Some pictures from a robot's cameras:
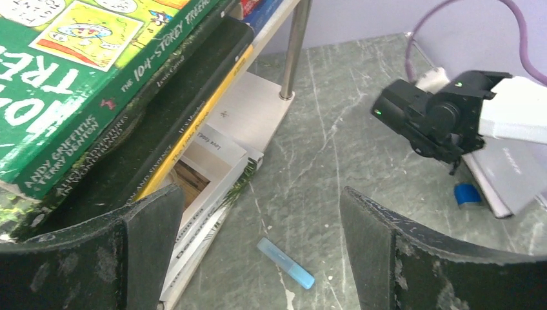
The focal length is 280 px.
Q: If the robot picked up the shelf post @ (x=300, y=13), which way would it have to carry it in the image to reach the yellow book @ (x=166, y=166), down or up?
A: down
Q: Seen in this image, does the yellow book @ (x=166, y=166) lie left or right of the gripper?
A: left
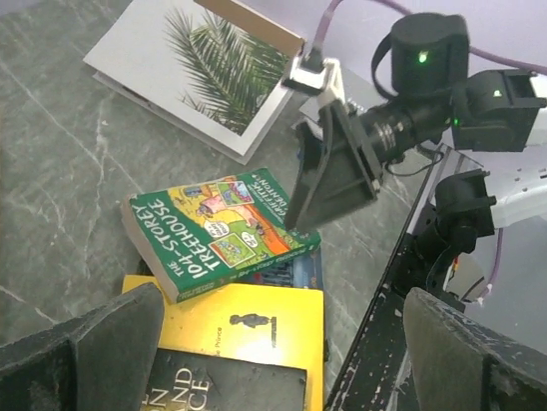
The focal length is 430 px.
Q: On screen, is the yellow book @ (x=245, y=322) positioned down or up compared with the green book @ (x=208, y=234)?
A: down
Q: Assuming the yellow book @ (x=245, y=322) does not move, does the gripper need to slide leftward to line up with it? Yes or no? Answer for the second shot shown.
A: yes
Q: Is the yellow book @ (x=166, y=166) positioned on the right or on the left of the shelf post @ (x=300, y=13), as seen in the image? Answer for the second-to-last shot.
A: left
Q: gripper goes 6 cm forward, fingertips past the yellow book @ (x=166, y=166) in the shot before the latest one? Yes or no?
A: yes
